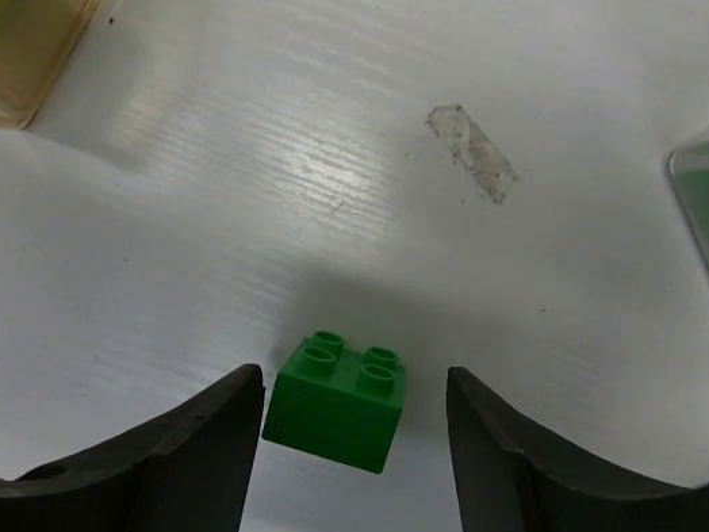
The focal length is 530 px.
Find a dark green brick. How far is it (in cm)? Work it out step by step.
Location: (334, 418)
Opposite edges: (277, 380), (400, 417)
Apparent size = sqrt((400 - 277)^2 + (417 - 380)^2) = 128 px
Real size: about 3.1 cm
Depth = focal length * real size / apparent size = 530 * 3.1 / 128 = 12.8 cm
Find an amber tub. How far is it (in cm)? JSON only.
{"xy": [10, 57], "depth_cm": 13.0}
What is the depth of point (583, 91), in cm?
13.7
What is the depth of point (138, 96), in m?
0.147
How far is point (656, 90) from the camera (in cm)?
13.6
